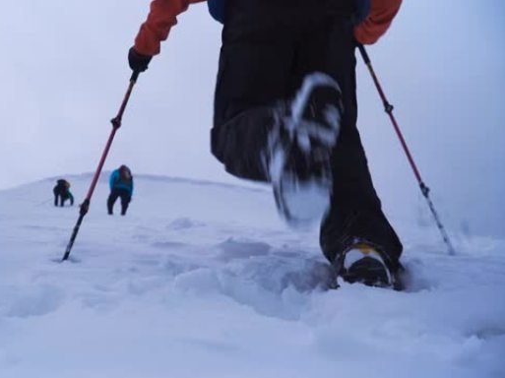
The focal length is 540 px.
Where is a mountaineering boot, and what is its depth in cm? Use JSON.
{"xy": [305, 150], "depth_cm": 107.7}
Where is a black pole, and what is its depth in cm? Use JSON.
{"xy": [406, 149], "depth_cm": 218.9}
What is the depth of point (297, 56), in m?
1.384
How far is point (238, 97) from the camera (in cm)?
137.3
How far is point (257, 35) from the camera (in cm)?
136.1
